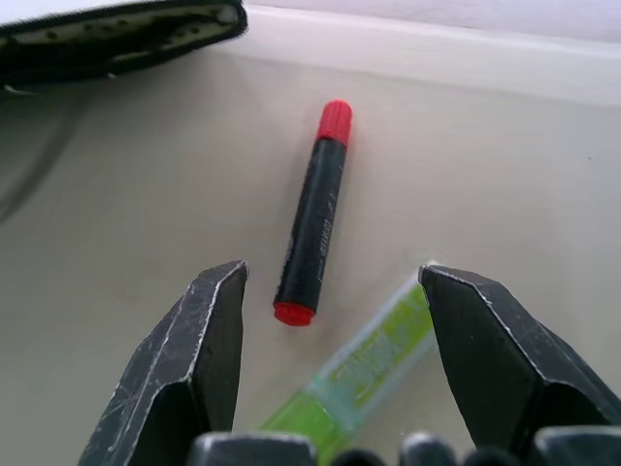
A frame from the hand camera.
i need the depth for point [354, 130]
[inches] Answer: 8.0
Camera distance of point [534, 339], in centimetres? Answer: 6.4
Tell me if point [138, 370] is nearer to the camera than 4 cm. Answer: no
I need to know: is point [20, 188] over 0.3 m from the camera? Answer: no
